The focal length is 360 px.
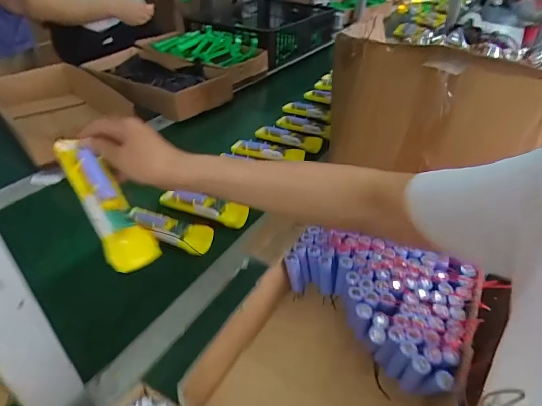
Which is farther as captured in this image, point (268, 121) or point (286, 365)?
point (268, 121)

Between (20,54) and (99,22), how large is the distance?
1.318 ft

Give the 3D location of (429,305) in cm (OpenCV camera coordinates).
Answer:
(18.4, 11.9, 42.3)

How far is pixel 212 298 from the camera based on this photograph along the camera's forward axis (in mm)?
512

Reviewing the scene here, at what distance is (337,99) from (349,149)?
11.4 centimetres

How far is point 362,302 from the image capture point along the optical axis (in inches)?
16.82

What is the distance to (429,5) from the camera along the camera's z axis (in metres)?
1.628

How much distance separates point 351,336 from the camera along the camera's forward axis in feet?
1.472

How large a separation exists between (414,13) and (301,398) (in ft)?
5.253

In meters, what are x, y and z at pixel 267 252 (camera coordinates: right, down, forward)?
(-0.006, 0.081, 0.596)

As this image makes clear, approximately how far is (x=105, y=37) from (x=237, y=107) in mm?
461

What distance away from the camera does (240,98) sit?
37.75 inches

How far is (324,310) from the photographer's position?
1.594 ft

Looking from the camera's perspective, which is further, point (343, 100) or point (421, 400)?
point (343, 100)

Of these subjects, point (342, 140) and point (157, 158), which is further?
point (342, 140)

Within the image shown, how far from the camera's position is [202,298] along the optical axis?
510mm

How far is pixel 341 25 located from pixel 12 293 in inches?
50.43

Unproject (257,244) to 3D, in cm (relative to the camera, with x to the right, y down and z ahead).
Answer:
(-2.2, 6.8, 59.0)

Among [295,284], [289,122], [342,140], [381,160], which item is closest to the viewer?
[295,284]

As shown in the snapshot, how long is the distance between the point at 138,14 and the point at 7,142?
0.453m

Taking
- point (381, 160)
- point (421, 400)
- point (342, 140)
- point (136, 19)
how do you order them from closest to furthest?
point (421, 400), point (381, 160), point (342, 140), point (136, 19)

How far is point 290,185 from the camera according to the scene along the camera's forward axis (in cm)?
39.8

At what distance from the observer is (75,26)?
1.026m
